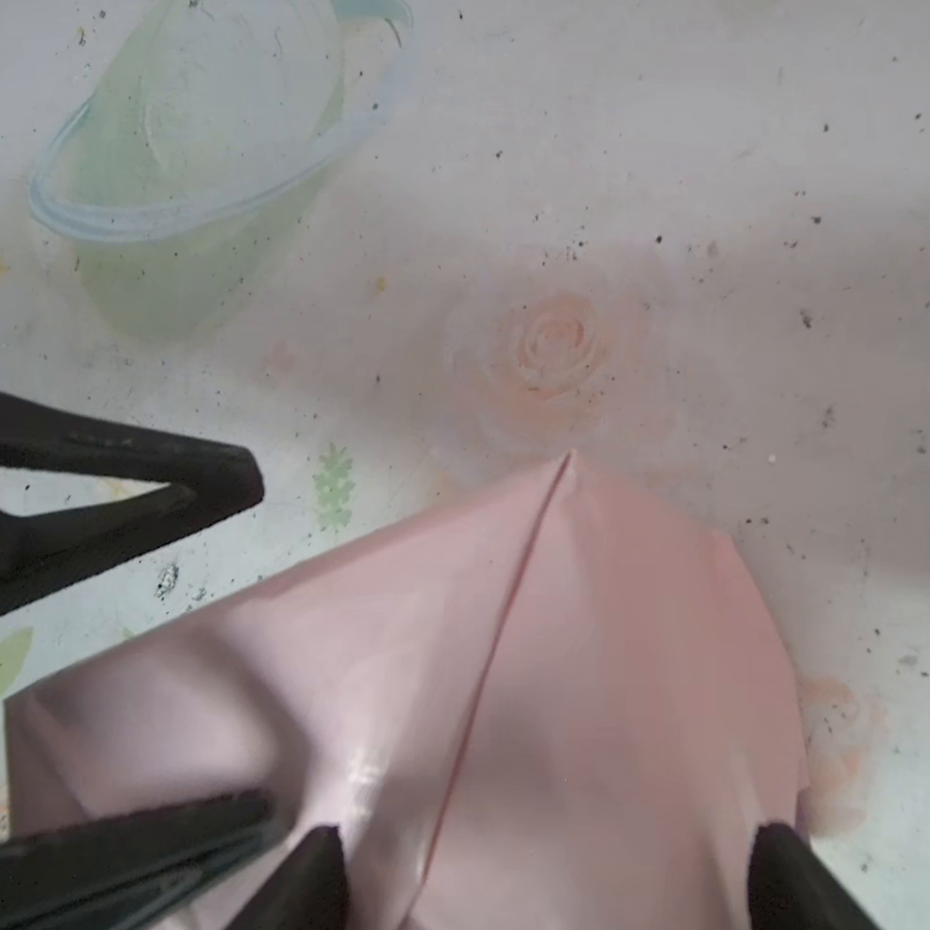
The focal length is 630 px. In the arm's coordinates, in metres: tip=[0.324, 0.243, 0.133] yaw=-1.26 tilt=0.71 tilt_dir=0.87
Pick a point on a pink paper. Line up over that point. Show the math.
Pink paper: pixel (511, 691)
Going straight down, the gripper lands at: (540, 863)
Offset right in the image ≈ 0.000 m
Offset up in the image ≈ 0.024 m
Image right, in the arm's axes = (cos(yaw), sin(yaw)) = (cos(-1.26), sin(-1.26)) = (0.306, -0.952)
Image up, in the arm's axes = (-sin(yaw), cos(yaw)) = (0.952, 0.306)
Move = offset right × image right + offset up × image up = 0.000 × (0.306, -0.952) + 0.024 × (0.952, 0.306) = (0.023, 0.007) m
New position = tip + move = (0.324, 0.243) + (0.023, 0.007) = (0.347, 0.250) m
Distance to move = √(0.023² + 0.007²) = 0.024 m
Lined up to begin with (within 0.02 m)? 0.024 ≥ 0.02, so no
